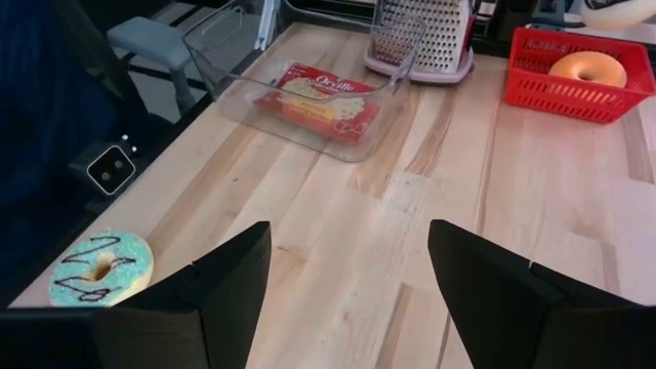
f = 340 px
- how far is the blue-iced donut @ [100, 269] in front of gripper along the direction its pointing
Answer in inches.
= 6.0
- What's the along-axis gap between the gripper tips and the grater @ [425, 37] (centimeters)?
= 38.3
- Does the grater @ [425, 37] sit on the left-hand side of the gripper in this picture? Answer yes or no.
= no
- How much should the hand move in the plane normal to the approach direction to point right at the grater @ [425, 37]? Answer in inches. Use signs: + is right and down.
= (4.7, -3.2)
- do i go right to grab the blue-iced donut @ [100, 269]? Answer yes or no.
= no
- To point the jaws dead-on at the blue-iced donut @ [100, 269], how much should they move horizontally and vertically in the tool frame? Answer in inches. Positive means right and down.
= (-8.3, 4.7)
